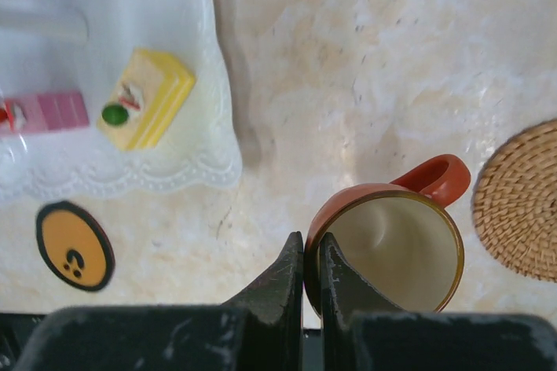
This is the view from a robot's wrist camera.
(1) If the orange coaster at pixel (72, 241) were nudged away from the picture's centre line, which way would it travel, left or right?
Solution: Left.
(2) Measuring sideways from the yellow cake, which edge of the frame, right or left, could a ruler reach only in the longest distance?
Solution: Right.
